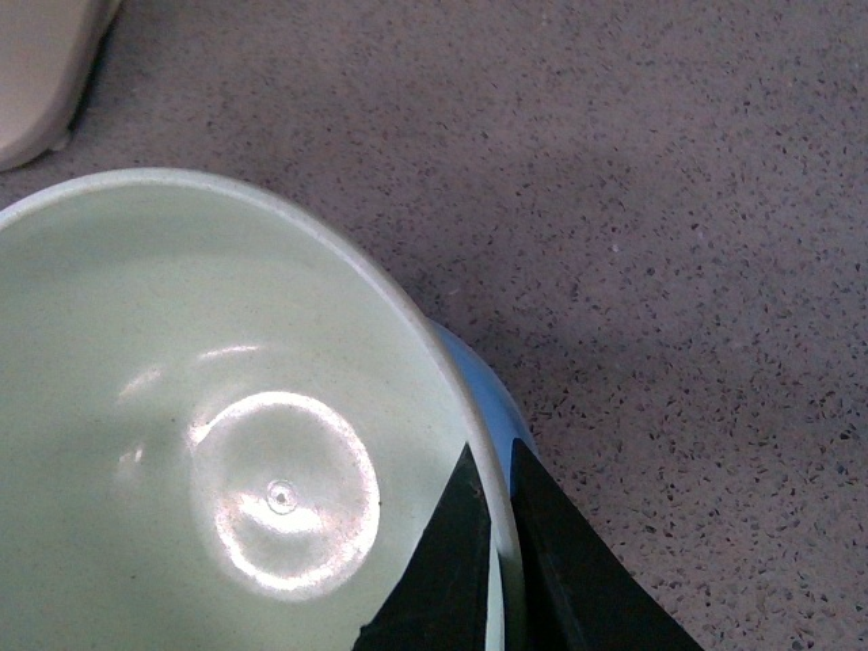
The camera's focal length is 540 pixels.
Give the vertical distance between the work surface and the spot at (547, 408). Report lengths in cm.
It's 0.0 centimeters up.
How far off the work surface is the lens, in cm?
The camera is at 20.6 centimeters.
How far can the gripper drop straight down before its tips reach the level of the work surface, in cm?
I'd estimate 10.4 centimeters.
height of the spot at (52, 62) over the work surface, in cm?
Its height is 3.0 centimeters.
